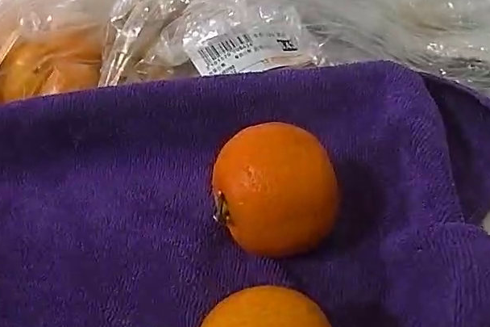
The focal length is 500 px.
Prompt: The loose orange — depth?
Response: Around 141 millimeters

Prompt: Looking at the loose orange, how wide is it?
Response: Around 37 millimeters

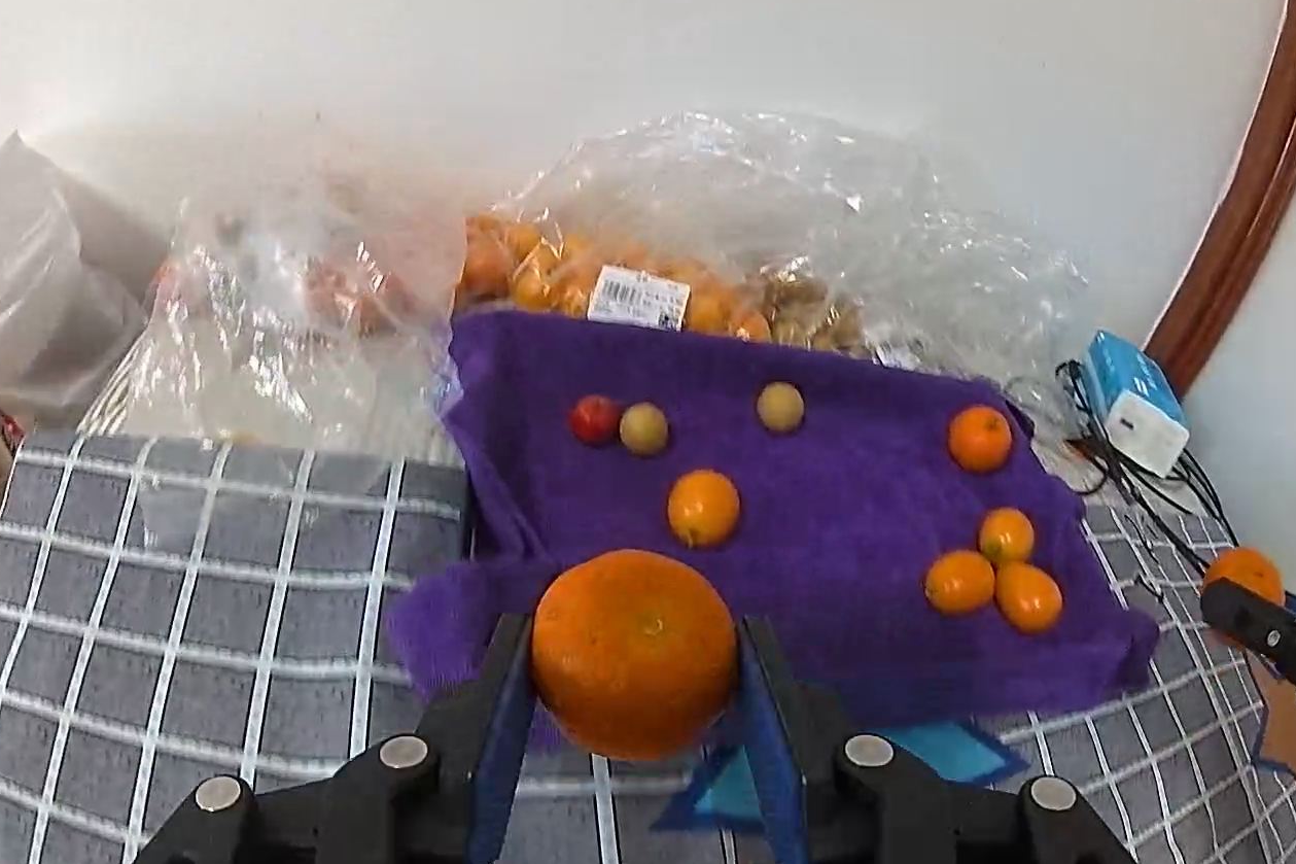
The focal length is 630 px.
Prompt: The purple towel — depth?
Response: Around 320 millimeters

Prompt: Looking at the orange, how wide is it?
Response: Around 36 millimeters

